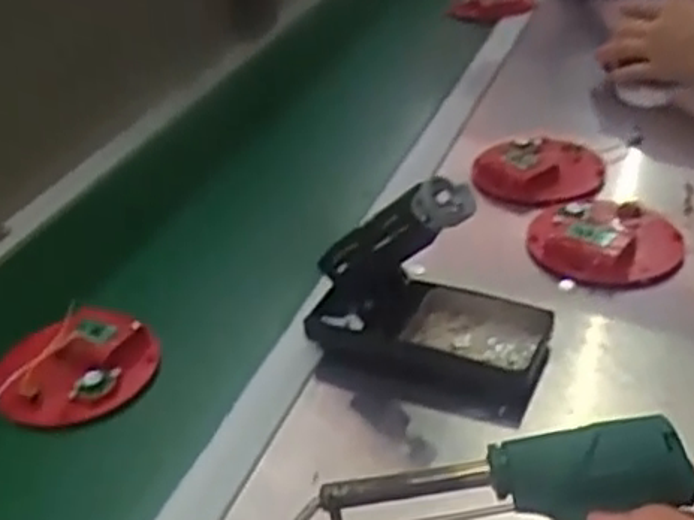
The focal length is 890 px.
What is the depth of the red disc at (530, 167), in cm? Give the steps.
Opposite edges: (471, 170), (605, 170)
Real span ≈ 13.1 cm
Apparent span = 605 - 471 = 134 px
Distance from the camera = focal length * real span / apparent span = 890 * 13.1 / 134 = 87.0 cm
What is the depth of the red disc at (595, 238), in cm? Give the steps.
Opposite edges: (525, 243), (684, 243)
Real span ≈ 13.4 cm
Apparent span = 684 - 525 = 159 px
Distance from the camera = focal length * real span / apparent span = 890 * 13.4 / 159 = 75.0 cm
